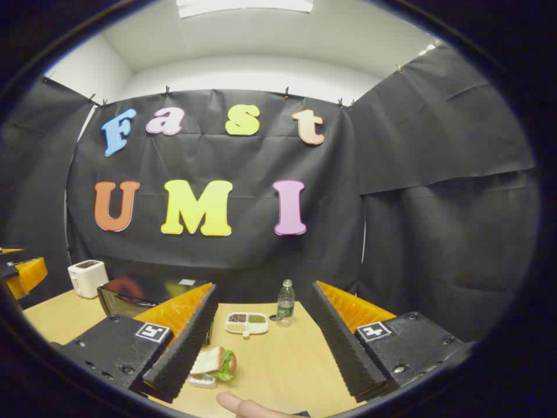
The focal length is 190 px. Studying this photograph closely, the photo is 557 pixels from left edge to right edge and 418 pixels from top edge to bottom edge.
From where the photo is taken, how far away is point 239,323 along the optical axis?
566mm

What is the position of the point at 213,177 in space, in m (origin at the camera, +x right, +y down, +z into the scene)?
(-0.327, -0.185, 0.904)

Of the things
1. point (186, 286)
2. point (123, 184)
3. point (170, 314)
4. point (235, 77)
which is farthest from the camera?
point (235, 77)

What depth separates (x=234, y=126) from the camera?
0.944 m

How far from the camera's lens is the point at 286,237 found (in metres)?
0.930

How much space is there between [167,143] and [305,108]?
2.843 ft

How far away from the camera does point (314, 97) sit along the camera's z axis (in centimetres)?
106.1

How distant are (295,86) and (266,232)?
1139 mm

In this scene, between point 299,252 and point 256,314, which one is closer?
point 256,314

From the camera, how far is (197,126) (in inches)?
35.15

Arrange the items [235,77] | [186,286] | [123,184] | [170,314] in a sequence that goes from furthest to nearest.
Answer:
[235,77]
[123,184]
[186,286]
[170,314]

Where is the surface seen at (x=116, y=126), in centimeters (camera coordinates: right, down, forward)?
(-94.3, -57.5, 68.5)

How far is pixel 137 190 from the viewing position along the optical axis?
2.439 feet

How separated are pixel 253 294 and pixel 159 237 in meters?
0.584

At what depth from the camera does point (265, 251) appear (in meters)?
0.903

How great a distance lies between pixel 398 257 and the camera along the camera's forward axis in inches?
27.55

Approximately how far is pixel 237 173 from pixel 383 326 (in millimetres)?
951

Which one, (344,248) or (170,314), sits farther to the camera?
(344,248)

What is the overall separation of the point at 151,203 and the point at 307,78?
1432mm

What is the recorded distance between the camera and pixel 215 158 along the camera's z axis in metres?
0.913

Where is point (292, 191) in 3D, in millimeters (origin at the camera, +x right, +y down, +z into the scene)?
(73, -102, 951)

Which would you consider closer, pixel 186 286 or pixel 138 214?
pixel 186 286

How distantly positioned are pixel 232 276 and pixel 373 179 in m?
0.928
